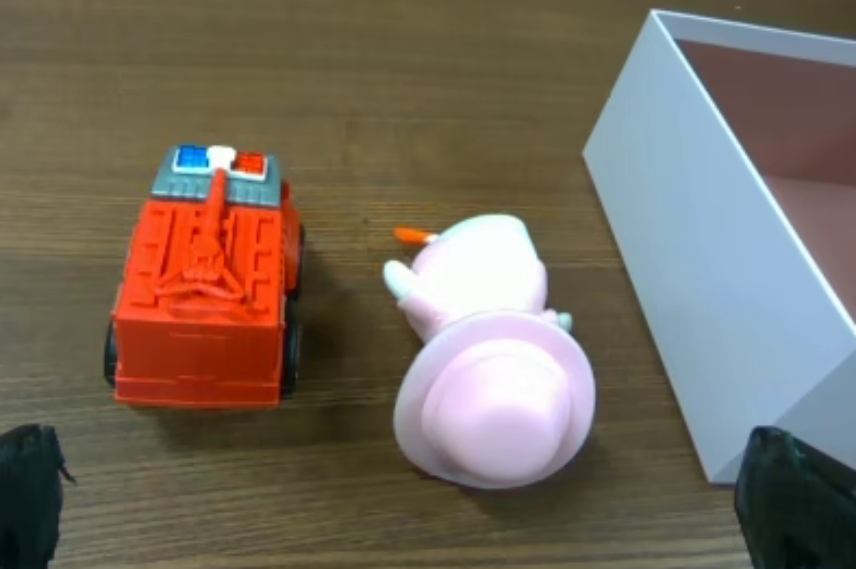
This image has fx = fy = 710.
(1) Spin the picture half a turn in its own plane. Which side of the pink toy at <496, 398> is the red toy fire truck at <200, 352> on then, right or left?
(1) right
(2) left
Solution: 1
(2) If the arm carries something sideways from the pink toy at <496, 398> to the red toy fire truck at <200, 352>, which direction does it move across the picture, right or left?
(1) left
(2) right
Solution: 1
